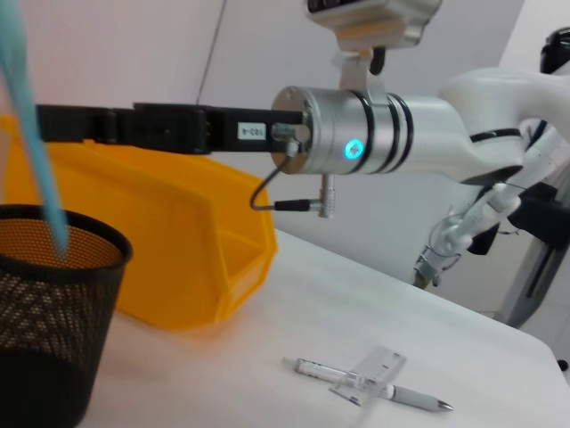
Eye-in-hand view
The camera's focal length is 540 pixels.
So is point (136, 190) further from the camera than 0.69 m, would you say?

No

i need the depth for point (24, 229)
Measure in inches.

It's 12.4 in away.

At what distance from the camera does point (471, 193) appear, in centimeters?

202.1 cm, roughly.

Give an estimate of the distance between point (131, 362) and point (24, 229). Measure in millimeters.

~123 mm

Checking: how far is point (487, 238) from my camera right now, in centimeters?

I'd say 192.5 cm.

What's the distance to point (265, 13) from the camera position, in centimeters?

The camera is 79.6 cm from point (265, 13).

